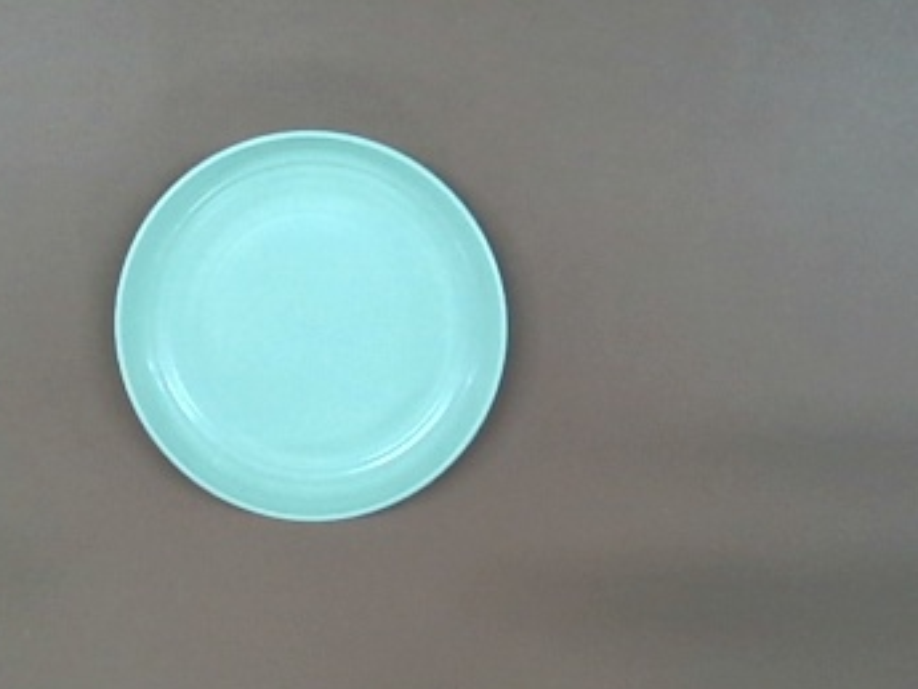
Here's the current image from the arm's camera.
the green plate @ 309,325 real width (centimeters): 19.9
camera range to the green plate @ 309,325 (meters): 0.541
